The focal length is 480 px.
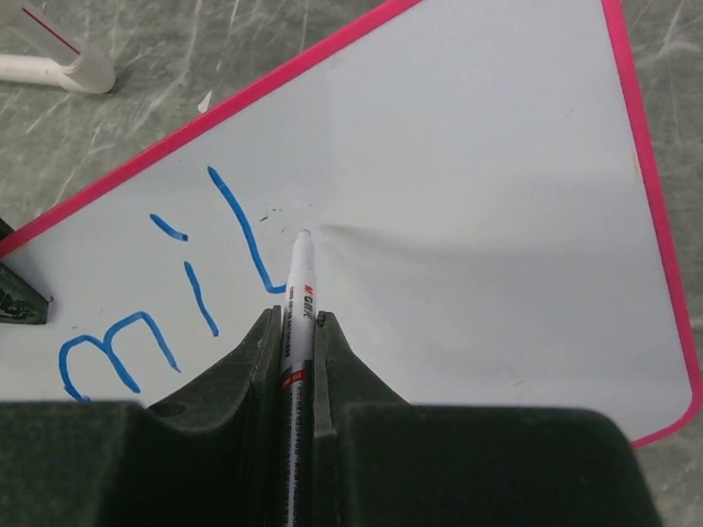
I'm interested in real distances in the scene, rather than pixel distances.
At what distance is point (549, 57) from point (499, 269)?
8.5 centimetres

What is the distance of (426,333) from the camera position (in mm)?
224

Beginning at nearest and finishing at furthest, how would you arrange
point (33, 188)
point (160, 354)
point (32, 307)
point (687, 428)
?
point (32, 307)
point (160, 354)
point (687, 428)
point (33, 188)

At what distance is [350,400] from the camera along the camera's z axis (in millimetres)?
77

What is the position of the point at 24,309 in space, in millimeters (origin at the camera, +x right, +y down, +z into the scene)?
(-139, 19, 193)

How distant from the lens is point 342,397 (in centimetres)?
7.9

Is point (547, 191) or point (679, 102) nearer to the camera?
point (547, 191)

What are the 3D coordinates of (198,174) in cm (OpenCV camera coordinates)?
(-6.0, -3.5, 18.2)

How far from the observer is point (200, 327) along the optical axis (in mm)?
213

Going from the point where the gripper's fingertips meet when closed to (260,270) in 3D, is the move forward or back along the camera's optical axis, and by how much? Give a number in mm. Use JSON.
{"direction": "forward", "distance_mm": 56}

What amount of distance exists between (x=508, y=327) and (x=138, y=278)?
0.552ft

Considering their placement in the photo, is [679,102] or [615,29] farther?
[679,102]

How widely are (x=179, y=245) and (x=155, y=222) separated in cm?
1.3

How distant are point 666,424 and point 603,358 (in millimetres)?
66

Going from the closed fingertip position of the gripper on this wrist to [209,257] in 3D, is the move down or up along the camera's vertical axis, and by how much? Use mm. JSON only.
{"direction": "up", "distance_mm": 21}

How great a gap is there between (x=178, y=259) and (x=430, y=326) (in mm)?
116

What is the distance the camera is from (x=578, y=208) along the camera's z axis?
0.661ft

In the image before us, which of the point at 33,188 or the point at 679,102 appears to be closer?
the point at 679,102

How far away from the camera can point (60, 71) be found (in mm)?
398

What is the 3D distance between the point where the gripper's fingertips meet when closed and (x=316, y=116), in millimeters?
79

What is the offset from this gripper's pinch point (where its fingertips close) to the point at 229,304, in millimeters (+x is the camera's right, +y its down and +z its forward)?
(-39, 0, 61)

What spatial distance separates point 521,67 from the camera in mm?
174

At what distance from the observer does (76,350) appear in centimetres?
21.1

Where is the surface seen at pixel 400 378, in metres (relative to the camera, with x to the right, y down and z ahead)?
(0.023, 0.056, 0.235)

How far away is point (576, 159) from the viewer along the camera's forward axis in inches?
7.54

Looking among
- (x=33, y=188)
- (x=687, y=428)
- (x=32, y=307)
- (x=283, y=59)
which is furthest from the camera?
(x=33, y=188)

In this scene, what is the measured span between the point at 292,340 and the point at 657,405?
0.780ft
